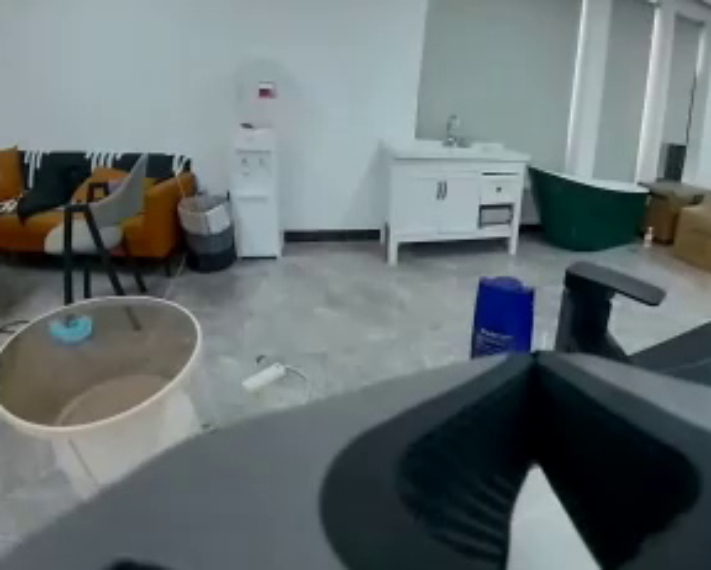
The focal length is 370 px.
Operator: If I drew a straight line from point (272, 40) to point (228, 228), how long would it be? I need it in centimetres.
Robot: 125.8 centimetres.
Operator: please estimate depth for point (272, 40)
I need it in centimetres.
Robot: 233.2 centimetres.
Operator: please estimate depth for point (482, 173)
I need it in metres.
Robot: 2.364 metres.
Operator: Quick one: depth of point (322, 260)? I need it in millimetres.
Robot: 2664 millimetres.
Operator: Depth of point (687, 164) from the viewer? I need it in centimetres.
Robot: 294.0 centimetres.
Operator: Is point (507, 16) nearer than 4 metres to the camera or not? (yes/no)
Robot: Yes.
